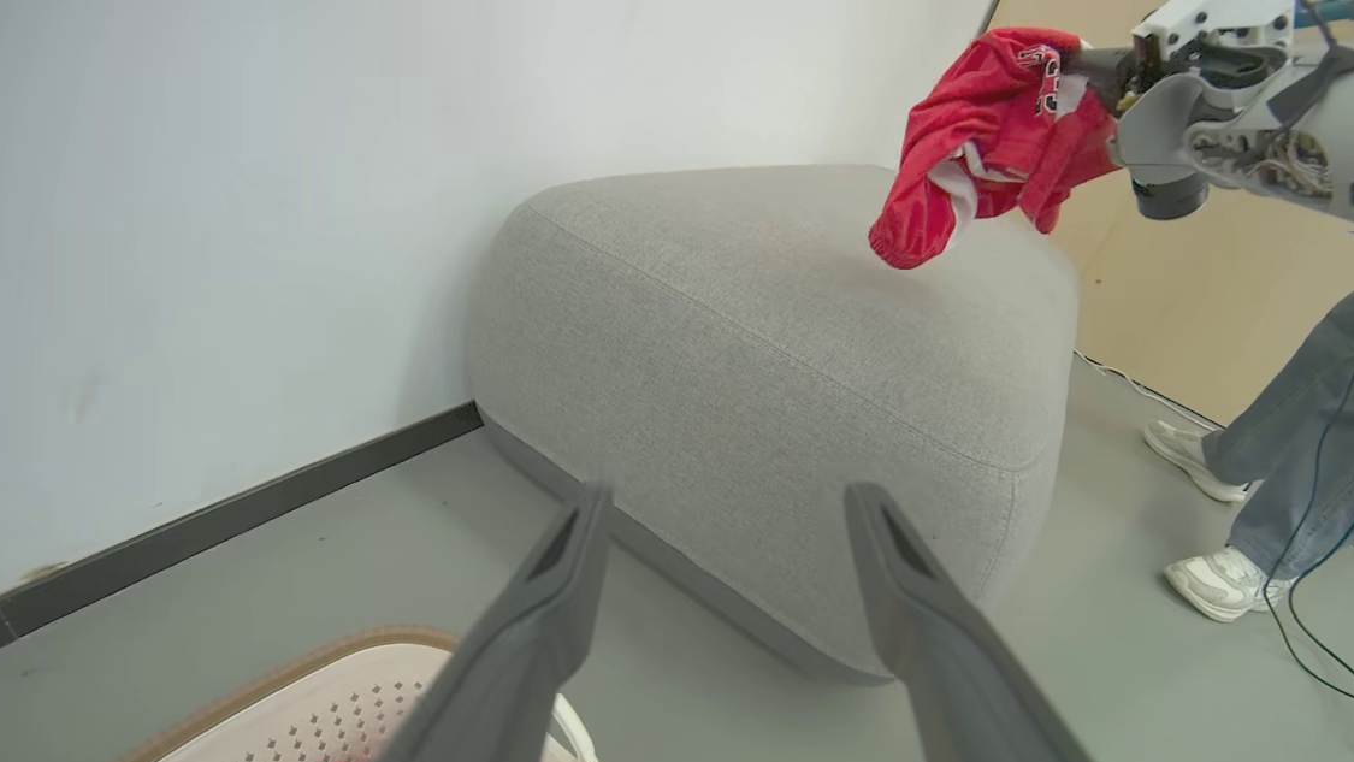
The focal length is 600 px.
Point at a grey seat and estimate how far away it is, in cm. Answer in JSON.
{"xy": [787, 361], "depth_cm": 44.9}
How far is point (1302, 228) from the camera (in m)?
1.423
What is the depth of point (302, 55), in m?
0.382
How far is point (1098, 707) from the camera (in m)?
0.715
